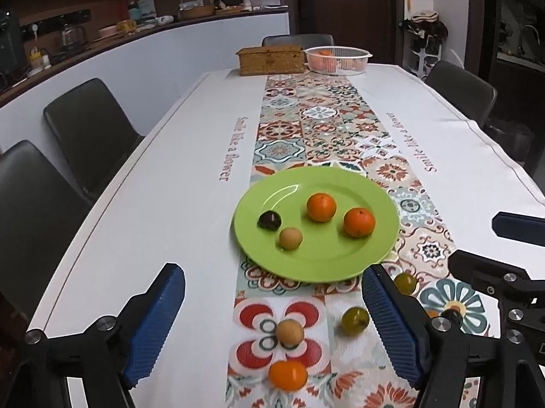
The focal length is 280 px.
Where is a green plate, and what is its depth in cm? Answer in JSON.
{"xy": [328, 255], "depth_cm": 32.7}
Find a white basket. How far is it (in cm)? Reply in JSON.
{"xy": [346, 61], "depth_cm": 90.6}
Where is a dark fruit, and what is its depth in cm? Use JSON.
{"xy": [270, 220], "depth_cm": 35.7}
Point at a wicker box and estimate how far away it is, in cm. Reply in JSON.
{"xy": [272, 58], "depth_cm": 98.5}
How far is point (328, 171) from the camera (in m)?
0.44
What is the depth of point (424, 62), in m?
1.80
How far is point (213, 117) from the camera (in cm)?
71.3
